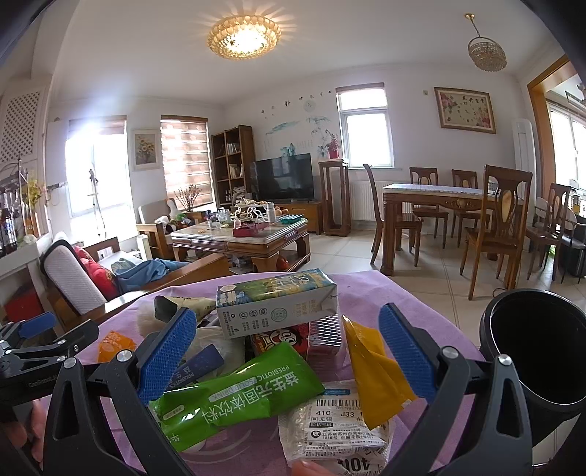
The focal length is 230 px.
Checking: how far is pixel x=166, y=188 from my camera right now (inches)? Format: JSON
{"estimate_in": 131.2}
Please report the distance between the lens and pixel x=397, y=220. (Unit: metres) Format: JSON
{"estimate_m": 2.007}
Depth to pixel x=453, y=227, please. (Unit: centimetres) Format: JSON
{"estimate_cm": 236.1}
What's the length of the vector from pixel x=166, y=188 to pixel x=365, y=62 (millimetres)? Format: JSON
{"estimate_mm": 3801}
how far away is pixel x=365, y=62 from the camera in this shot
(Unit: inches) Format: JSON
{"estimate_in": 94.7}
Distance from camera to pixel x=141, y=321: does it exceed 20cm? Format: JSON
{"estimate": true}
